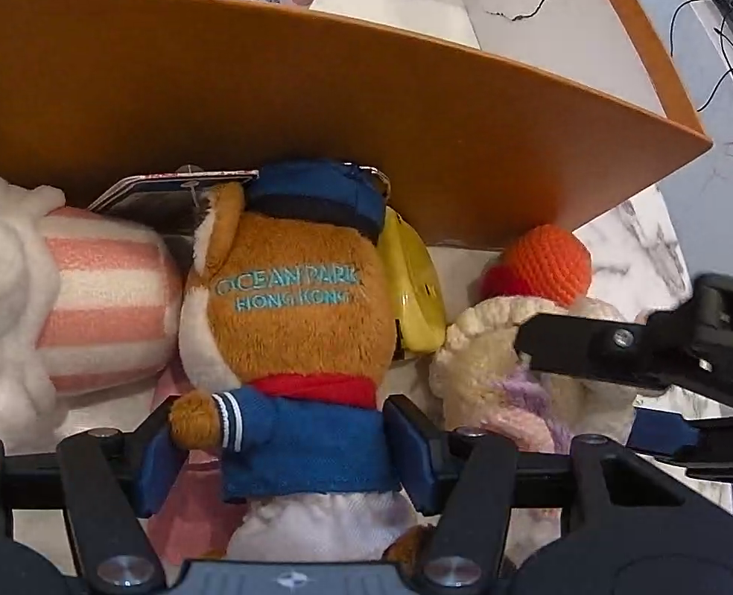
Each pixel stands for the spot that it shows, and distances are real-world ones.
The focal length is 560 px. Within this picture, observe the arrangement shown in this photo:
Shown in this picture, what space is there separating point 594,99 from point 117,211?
0.15 meters

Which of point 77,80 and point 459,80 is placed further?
point 459,80

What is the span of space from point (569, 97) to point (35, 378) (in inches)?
6.54

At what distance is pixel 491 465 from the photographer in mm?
92

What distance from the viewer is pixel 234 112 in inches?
5.28

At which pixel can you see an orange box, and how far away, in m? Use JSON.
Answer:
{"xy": [213, 92], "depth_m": 0.124}

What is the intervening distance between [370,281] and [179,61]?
7.7 centimetres

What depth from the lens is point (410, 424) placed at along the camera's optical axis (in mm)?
121

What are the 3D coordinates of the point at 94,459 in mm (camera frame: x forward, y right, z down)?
(84, -45, 28)

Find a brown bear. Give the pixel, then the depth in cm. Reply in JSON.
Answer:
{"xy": [288, 316], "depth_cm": 13.9}

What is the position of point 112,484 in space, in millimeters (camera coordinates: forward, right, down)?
(77, -39, 30)

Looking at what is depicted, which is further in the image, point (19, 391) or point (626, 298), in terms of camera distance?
point (626, 298)

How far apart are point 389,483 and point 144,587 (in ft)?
0.27

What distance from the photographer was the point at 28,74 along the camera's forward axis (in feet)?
0.33

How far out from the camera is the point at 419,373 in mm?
223

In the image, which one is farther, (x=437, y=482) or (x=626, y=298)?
(x=626, y=298)

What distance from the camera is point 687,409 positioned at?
315 mm

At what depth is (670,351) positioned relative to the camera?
0.14m

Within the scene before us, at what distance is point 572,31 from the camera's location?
0.883 feet
